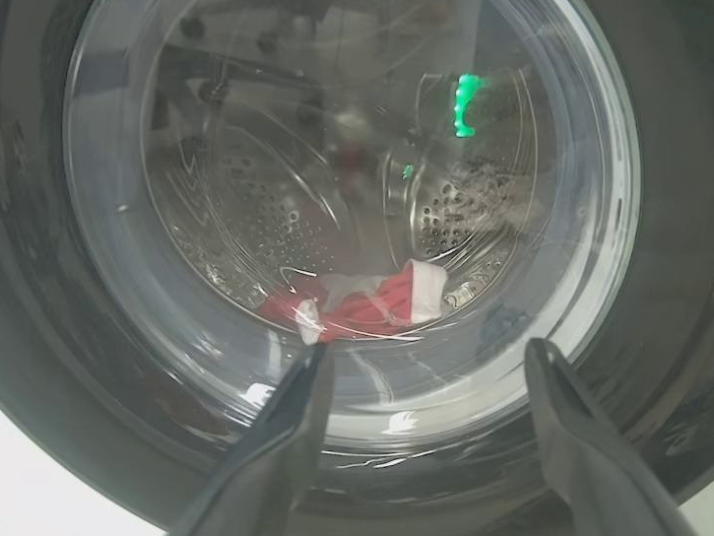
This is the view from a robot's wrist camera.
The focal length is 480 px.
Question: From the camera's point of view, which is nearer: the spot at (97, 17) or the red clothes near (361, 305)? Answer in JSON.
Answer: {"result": "spot at (97, 17)"}

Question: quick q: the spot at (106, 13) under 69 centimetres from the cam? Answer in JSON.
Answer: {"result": true}

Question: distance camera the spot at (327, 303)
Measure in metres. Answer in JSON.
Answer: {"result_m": 0.410}

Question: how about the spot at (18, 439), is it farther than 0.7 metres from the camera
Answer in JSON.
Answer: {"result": false}

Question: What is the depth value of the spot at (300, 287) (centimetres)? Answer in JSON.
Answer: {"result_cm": 40.7}

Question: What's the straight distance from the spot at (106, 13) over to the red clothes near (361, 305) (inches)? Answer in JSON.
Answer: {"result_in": 9.8}

